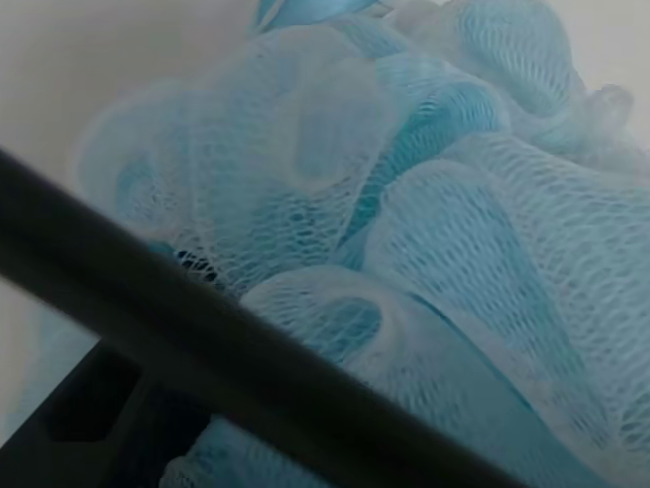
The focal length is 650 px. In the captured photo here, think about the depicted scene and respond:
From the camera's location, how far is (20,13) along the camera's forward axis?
21.0 centimetres

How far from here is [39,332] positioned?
0.204 meters

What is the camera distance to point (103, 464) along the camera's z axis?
0.243 ft

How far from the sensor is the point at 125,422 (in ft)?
0.262

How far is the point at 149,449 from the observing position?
0.080 m

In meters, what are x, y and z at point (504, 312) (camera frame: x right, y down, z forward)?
(0.020, 0.008, 0.072)

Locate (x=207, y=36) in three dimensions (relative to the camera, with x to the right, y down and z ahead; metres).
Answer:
(-0.032, -0.058, 0.193)

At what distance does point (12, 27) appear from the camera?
0.691 ft

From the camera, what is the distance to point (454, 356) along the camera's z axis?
73mm

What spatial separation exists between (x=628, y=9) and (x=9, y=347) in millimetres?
197

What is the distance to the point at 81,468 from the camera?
0.074 meters
